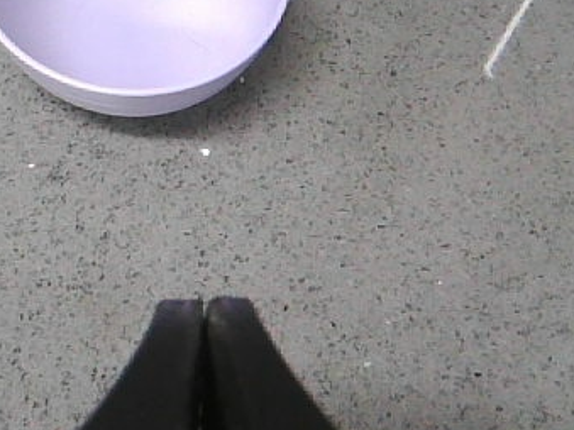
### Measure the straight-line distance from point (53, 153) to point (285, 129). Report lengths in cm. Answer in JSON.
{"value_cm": 10.5}

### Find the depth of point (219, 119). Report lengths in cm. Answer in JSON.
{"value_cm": 37.9}

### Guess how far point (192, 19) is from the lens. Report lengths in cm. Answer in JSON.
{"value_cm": 38.3}

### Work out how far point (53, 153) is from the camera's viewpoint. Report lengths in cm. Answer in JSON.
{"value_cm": 35.8}

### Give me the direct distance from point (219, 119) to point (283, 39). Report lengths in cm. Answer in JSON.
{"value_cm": 5.6}

